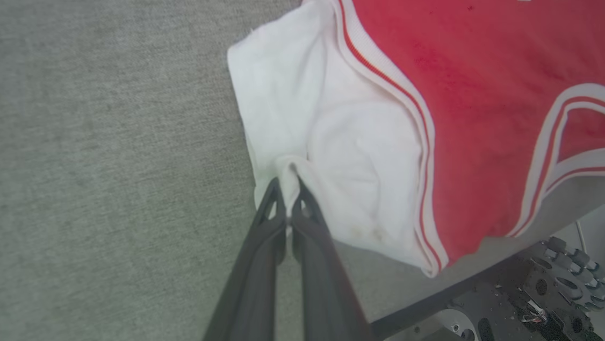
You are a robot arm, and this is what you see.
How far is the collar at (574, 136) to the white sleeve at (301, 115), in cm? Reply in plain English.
Roughly 19.2 cm.
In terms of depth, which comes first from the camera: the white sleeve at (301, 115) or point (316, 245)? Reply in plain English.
Point (316, 245) is closest.
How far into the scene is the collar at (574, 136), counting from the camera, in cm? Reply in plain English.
I'd say 17.2 cm.
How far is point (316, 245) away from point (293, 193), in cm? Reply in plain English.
Close to 2.3 cm.
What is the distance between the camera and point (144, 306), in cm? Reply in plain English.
Roughly 11.6 cm from the viewpoint.
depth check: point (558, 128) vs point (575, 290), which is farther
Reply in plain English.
Point (575, 290), it's more distant.
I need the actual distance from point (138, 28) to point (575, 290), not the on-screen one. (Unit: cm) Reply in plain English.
It comes to 64.8 cm.
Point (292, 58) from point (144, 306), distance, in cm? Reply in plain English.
Estimated: 13.1 cm.
